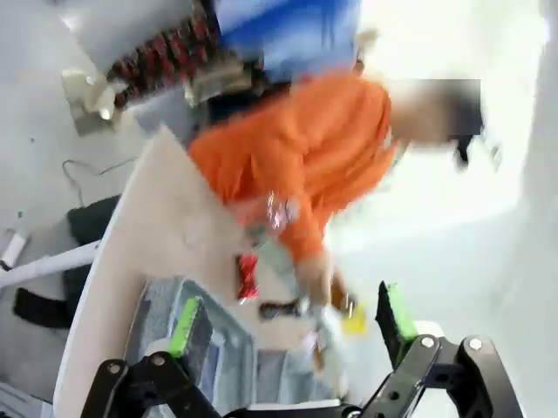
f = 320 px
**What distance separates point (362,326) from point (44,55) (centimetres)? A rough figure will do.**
They're about 285 cm apart.

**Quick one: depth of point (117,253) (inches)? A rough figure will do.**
It's about 17 in away.

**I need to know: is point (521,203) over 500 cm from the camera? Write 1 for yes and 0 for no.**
0

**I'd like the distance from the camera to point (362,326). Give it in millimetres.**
It's 2482 mm away.

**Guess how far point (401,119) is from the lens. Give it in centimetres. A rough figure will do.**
Estimated at 77 cm.

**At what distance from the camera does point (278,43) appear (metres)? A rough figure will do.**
Maybe 1.14 m.

